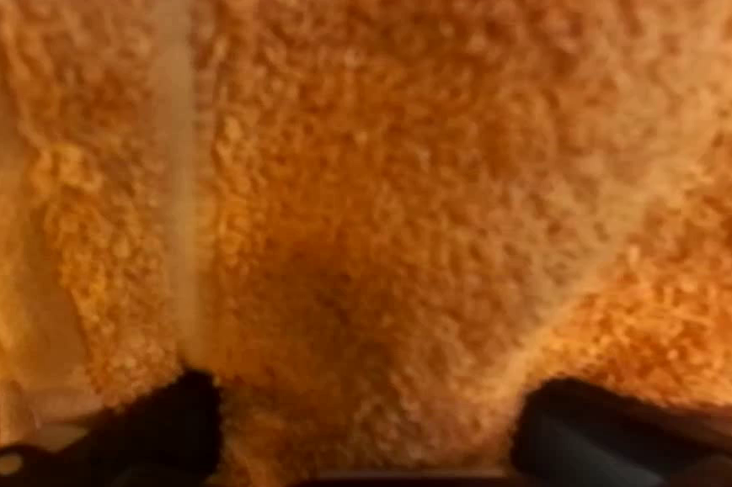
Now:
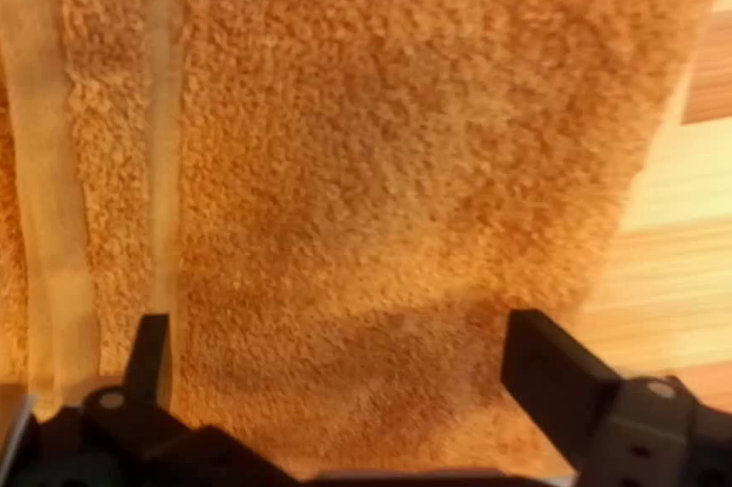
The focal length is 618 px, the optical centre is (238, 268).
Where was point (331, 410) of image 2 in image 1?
out of view
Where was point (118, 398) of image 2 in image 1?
on the gripper
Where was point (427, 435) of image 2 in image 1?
out of view
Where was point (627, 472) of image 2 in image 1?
on the gripper
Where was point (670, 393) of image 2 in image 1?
on the gripper
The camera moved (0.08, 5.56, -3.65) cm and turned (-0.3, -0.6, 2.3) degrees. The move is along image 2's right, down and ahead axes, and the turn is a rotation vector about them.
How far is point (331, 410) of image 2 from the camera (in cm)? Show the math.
Same point in image 1: out of view, so can't triangulate
Depth by eye: about 19.8 cm
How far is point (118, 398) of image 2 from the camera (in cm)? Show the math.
Same point in image 1: it moves with the camera, so can't triangulate
Depth by eye: about 11.4 cm
